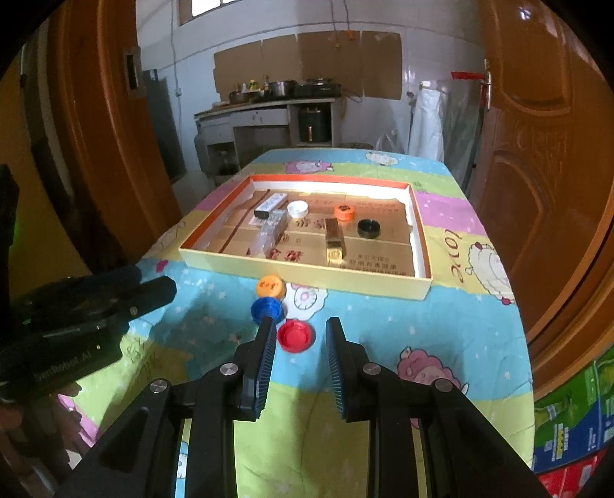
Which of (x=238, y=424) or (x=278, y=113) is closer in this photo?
(x=238, y=424)

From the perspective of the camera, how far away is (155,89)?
5.708 ft

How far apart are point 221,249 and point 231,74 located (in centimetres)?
240.0

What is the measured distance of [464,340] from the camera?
183 millimetres

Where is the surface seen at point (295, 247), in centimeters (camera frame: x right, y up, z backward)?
(-1.0, 1.9, -30.2)

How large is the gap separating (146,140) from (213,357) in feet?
1.12

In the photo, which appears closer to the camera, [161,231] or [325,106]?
[161,231]

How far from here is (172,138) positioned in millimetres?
2267

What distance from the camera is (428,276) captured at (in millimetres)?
217

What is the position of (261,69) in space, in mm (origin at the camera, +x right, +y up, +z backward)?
(-390, 1810, -1649)

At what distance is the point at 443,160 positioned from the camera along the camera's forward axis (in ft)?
3.98

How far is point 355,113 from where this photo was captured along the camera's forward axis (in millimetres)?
1728

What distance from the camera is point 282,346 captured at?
19.9 centimetres

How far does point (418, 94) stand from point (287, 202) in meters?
1.30

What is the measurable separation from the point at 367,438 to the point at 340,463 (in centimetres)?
2.8

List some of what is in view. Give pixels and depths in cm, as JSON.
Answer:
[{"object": "kitchen counter", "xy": [268, 110], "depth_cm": 147.5}, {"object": "red cap", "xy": [295, 334], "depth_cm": 20.7}, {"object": "blue cap", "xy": [266, 309], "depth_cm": 23.1}, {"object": "yellow-orange cap", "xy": [271, 285], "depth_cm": 24.3}, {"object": "colourful cartoon cloth", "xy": [453, 330], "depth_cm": 19.4}, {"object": "shallow cardboard tray", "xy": [302, 273], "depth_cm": 24.0}]

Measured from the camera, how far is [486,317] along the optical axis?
0.20 metres

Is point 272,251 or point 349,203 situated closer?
point 272,251
